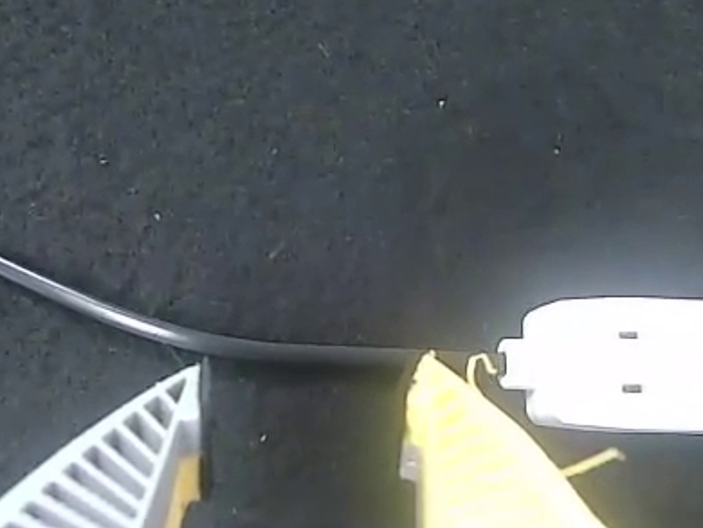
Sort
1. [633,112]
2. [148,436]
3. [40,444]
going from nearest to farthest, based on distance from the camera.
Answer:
[148,436] < [40,444] < [633,112]

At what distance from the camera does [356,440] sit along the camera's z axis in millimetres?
183

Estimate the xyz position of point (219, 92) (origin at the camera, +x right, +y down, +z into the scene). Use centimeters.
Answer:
(-3.3, -4.2, 20.2)

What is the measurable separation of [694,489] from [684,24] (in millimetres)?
126

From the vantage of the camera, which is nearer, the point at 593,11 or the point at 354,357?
the point at 354,357

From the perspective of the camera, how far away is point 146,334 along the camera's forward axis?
0.590ft

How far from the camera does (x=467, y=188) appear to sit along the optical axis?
207mm

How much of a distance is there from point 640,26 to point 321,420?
14.1 centimetres

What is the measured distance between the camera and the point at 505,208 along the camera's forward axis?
0.208 metres

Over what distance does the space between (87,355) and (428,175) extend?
93 mm

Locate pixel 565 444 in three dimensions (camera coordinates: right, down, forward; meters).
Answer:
(0.049, 0.042, 0.192)

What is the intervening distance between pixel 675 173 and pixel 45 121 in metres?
0.159

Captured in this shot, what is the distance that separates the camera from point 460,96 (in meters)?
0.215

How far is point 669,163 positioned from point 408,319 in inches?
3.31

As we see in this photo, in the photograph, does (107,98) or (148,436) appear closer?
(148,436)

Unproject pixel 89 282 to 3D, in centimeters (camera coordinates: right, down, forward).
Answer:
(-5.9, 0.4, 18.1)

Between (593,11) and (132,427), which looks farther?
(593,11)

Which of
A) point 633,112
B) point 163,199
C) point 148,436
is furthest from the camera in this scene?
point 633,112

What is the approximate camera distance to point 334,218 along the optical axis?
19.8 centimetres

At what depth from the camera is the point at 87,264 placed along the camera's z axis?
182 mm

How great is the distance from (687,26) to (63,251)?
0.584ft

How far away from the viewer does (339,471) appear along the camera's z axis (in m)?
0.181

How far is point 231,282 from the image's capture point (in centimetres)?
18.8
